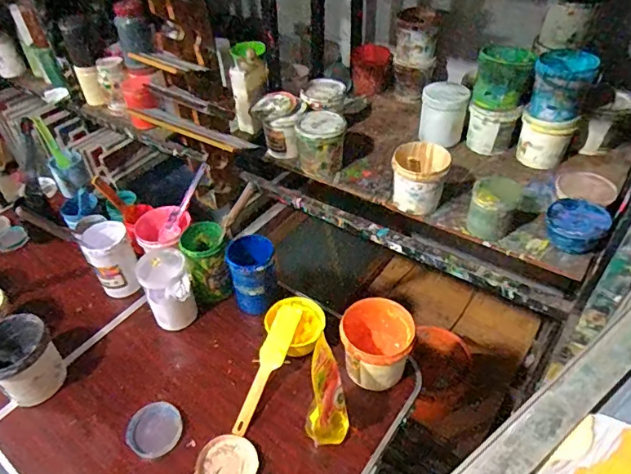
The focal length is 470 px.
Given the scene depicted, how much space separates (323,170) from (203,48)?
404 mm

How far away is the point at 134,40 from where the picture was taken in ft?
4.310

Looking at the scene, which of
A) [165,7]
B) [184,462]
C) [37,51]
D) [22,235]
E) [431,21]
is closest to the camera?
[184,462]

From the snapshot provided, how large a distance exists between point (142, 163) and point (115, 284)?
693 mm

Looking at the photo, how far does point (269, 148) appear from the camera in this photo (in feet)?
4.151

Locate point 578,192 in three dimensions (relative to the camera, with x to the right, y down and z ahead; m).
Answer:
(0.546, -0.093, 1.010)

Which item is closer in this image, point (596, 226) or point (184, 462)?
point (184, 462)

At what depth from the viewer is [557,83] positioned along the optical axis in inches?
40.99

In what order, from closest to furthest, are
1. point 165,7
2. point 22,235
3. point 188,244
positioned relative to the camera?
point 165,7, point 188,244, point 22,235

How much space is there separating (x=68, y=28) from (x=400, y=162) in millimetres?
1037

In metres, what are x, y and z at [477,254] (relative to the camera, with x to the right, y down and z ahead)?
(0.341, 0.037, 1.014)

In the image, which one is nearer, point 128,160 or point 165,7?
point 165,7

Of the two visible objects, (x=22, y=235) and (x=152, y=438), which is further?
(x=22, y=235)

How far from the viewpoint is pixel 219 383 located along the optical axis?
2.916 ft

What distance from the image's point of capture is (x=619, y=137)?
1192 millimetres

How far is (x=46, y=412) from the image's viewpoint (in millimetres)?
841

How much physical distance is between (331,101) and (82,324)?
812 mm

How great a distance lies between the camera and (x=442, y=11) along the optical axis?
129.6cm

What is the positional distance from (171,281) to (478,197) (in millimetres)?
645

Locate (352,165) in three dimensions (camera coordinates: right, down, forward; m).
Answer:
(0.093, -0.184, 1.217)

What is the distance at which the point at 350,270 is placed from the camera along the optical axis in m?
1.618

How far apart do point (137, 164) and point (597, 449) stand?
1.498m

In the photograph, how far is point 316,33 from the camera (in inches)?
53.23
